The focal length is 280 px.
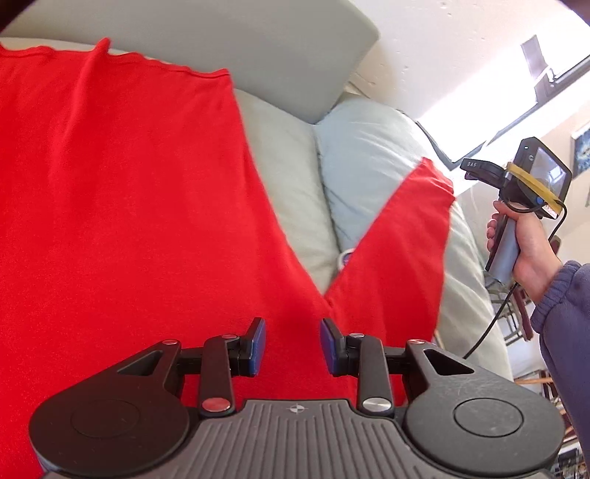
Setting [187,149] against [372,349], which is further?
[187,149]

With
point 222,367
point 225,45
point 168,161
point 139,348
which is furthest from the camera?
point 225,45

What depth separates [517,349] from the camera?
216.6cm

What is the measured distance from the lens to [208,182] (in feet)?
0.69

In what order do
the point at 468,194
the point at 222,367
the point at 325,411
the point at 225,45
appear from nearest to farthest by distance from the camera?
the point at 325,411, the point at 222,367, the point at 225,45, the point at 468,194

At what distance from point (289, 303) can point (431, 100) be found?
738 millimetres

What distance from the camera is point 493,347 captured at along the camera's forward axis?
0.28 meters

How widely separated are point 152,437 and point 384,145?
1.512 feet

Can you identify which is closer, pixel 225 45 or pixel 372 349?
pixel 372 349

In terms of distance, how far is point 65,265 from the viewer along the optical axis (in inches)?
4.27

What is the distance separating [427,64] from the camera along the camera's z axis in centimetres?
50.6

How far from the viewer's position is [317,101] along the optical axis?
16.19 inches

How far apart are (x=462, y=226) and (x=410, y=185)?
0.12 metres

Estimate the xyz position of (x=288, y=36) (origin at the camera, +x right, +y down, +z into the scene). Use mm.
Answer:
(-16, -340, 316)

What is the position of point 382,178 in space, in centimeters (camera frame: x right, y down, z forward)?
(12.0, -11.5, 36.8)

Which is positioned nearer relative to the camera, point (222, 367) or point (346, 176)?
point (222, 367)

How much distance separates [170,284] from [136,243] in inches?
1.35

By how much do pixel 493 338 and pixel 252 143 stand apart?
15.60 inches

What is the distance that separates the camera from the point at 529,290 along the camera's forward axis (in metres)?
0.24

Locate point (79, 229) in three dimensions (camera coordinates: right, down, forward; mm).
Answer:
(-130, -17, 122)

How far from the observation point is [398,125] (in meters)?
0.47

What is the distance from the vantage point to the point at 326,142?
409 mm

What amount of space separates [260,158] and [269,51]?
21.1 centimetres
